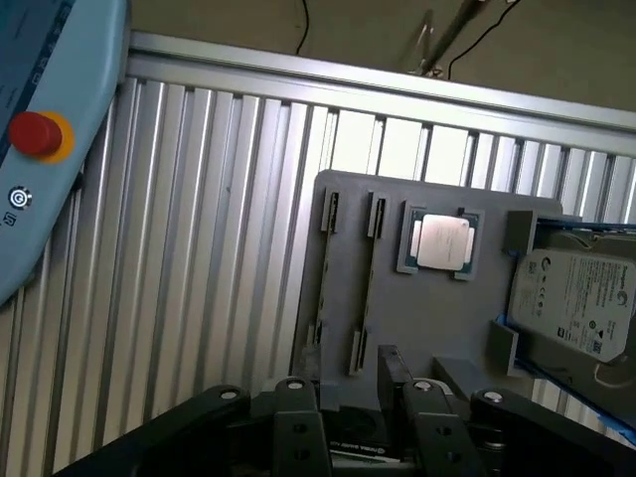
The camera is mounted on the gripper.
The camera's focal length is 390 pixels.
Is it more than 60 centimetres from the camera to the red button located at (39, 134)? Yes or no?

No.

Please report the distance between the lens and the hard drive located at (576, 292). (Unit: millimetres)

About 245 millimetres.

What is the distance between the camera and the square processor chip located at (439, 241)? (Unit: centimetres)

About 31.0 centimetres.

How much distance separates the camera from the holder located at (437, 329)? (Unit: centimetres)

About 32.8 centimetres.

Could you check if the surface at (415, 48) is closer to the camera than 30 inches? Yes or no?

No.

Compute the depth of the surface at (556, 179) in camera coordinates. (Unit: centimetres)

About 33.5 centimetres.

